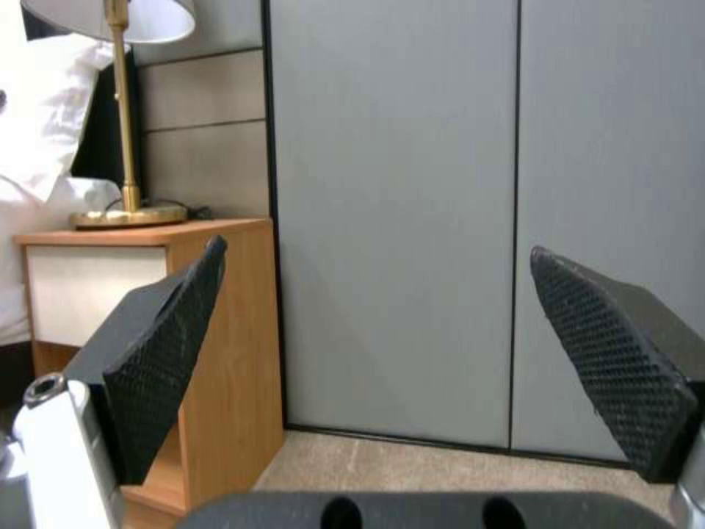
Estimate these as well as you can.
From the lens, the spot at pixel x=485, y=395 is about 82.6cm away.
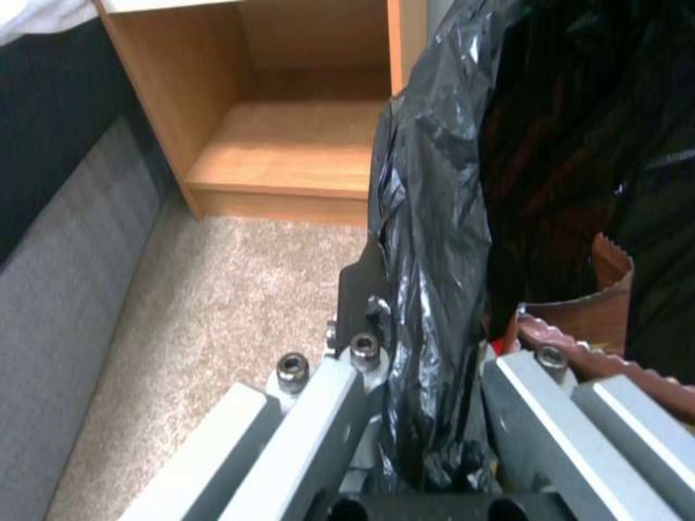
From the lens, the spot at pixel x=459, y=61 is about 12.8cm away.
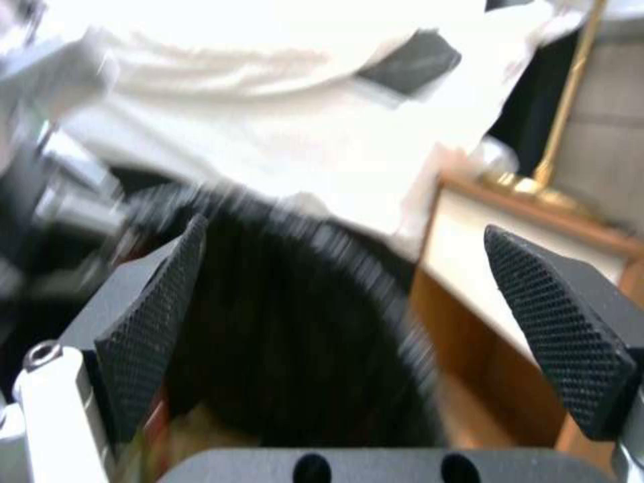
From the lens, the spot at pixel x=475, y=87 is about 75.5cm away.
